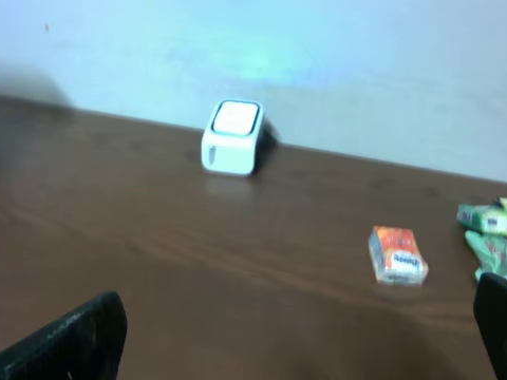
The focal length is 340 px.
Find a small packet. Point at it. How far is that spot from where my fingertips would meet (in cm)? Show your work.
Where the fingertips would meet: pixel (289, 314), depth: about 9.5 cm
Small packet: pixel (400, 265), depth: about 38.9 cm
Forward = object depth - fingertip depth = 38.9 - 9.5 = 29.4 cm
Right of the fingertips: about 12.5 cm
Down from the fingertips: about 5.3 cm
Total distance = sqrt(forward^2 + right^2 + down^2) = sqrt(29.4^2 + 12.5^2 + 5.3^2) = 32.4 cm
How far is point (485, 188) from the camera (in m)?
0.602
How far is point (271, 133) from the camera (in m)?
0.676
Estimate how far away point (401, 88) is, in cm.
57.5
